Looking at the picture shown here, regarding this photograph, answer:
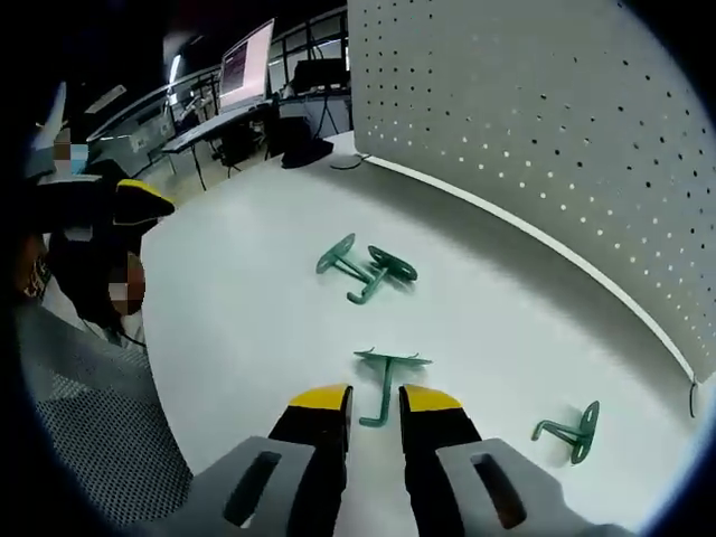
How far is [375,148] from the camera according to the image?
327 millimetres

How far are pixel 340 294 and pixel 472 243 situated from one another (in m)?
0.134

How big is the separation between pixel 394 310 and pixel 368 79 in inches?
12.25

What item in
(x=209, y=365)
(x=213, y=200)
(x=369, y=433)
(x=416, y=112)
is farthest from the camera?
(x=213, y=200)

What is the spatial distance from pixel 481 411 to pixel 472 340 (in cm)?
5.0

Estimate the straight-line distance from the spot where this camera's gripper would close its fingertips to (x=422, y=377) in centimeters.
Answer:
2.1

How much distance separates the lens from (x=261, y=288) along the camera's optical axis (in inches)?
7.17

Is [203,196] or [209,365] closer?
[209,365]

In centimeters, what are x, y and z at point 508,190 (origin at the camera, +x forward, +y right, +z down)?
(21.9, 15.1, -9.3)

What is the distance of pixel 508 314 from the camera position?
0.158m

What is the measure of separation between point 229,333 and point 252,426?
2.90 inches

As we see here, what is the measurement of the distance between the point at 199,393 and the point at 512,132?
35.2cm

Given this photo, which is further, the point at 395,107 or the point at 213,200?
the point at 213,200

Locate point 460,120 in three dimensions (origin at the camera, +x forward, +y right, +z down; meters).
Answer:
(0.209, 0.098, -0.172)

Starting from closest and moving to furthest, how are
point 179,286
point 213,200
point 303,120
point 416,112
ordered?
point 179,286, point 416,112, point 213,200, point 303,120

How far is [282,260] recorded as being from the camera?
0.204 m

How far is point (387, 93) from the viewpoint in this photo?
247mm

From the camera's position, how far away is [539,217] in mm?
206

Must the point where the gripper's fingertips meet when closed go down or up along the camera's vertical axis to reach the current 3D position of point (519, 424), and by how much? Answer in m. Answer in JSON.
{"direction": "down", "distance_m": 0.037}

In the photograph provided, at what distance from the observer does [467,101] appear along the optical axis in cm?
18.7

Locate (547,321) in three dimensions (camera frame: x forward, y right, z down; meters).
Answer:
(0.150, 0.142, 0.038)

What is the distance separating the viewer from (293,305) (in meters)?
0.170

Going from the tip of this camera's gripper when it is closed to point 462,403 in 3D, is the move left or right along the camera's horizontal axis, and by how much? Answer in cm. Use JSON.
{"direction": "right", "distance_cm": 4.2}

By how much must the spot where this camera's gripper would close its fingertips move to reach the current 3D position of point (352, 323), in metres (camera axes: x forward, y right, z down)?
(0.032, -0.024, -0.022)

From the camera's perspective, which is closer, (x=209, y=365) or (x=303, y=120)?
(x=209, y=365)

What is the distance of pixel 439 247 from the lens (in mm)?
209

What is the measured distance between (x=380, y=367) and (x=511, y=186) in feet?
0.742
